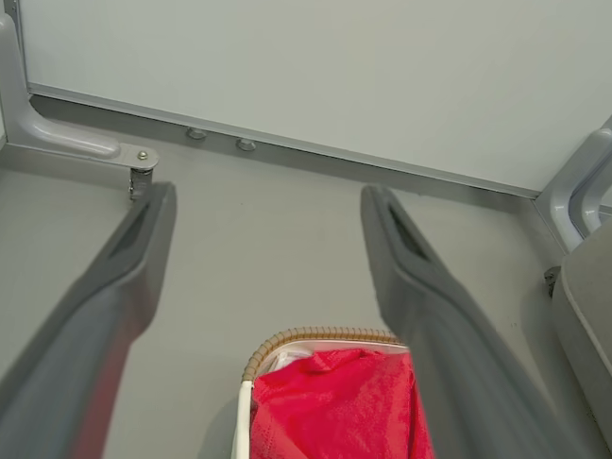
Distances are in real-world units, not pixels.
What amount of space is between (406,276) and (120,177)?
2.277ft

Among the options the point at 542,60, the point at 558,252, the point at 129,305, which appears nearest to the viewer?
the point at 129,305

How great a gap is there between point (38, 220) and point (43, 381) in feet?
2.113

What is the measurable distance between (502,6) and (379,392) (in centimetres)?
53.8

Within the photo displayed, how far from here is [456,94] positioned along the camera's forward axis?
29.11 inches

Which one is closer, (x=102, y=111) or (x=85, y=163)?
(x=85, y=163)

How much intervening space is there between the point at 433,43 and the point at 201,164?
1.357 feet

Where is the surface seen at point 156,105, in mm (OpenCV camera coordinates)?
(-239, -200, 710)

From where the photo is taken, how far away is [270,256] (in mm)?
702

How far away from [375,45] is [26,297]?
57.9cm

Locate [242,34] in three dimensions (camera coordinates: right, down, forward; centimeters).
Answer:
(-8.9, -28.1, 63.3)

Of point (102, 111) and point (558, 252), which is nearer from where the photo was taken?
point (102, 111)

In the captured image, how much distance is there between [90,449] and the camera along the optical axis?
0.219ft

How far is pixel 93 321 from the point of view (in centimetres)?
7.1

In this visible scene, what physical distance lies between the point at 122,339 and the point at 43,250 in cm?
59.5

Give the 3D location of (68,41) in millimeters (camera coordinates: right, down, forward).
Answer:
(-346, -275, 616)

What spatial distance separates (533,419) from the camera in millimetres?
65

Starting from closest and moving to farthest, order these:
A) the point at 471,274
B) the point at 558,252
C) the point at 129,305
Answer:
the point at 129,305, the point at 471,274, the point at 558,252

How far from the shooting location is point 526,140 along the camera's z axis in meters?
0.819

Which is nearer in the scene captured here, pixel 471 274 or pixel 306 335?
pixel 306 335

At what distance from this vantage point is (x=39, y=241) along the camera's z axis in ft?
1.938

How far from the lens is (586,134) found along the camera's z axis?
81.9 cm

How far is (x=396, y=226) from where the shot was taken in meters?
0.097
